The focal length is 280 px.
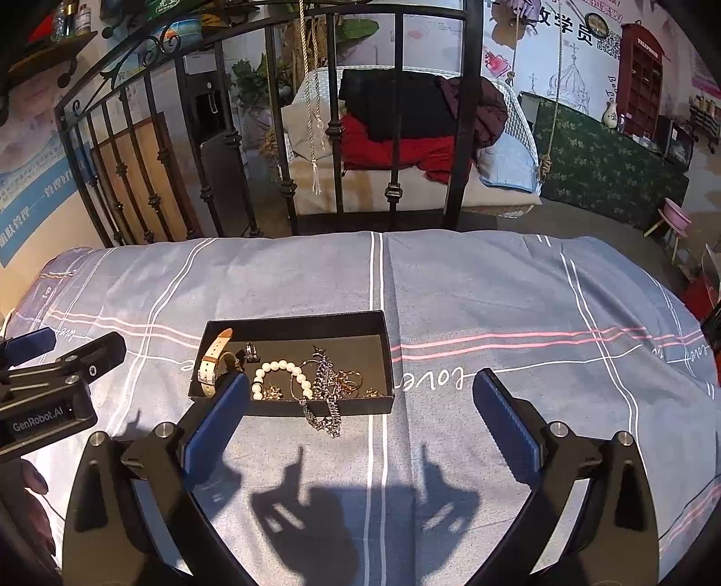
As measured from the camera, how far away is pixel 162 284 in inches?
14.45

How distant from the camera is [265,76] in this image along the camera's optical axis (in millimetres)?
1401

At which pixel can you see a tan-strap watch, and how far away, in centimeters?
[214,359], 23.0 centimeters

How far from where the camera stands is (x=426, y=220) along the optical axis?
1100 millimetres

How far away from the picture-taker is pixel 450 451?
0.690 ft

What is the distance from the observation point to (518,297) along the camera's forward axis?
1.066 ft

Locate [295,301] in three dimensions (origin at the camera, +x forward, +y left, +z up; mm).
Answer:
(346, 81, -13)

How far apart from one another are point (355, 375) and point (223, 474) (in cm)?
17.2

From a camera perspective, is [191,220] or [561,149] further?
[561,149]

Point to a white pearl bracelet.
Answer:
(275,368)

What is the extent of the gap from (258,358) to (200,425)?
9.27 inches

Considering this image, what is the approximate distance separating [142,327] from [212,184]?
0.91 m

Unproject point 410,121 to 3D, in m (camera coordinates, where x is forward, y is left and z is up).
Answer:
(0.959, -0.208, 0.689)

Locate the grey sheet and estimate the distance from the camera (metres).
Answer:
(496, 293), 0.331 metres

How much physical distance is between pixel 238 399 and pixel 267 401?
138 mm

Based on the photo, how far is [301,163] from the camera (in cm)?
106.7

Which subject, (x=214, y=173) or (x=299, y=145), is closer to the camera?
(x=214, y=173)

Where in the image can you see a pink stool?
(674, 214)

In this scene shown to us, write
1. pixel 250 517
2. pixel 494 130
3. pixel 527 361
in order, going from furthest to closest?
pixel 494 130, pixel 527 361, pixel 250 517

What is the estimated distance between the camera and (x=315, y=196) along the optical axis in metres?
1.03

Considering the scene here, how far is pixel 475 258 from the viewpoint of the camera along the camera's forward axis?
1.237ft

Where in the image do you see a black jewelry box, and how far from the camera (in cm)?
[293, 322], 28.6 cm
